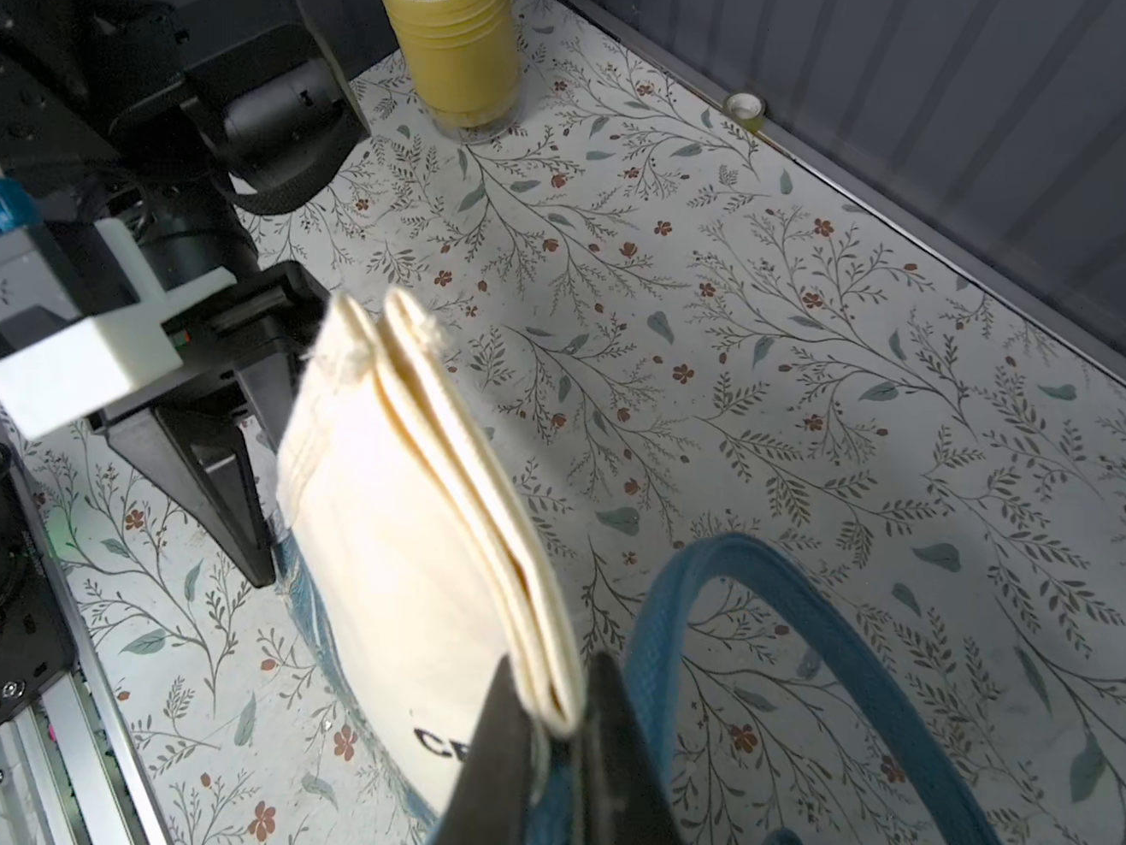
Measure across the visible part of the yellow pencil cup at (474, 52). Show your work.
Real span ≈ 10.1 cm
Edge pixels: (406, 64), (516, 45)
Span in pixels = √((516 − 406)² + (64 − 45)²) = 112 px
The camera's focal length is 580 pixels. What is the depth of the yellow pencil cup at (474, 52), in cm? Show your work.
Distance = focal length × real span ÷ span in pixels = 580 × 10.1 ÷ 112 = 52.3 cm
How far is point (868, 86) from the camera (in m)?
0.515
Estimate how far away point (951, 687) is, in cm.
37.5
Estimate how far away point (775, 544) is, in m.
0.419
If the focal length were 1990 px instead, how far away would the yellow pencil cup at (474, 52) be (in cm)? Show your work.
Distance = focal length × real span ÷ span in pixels = 1990 × 10.1 ÷ 112 = 179.5 cm
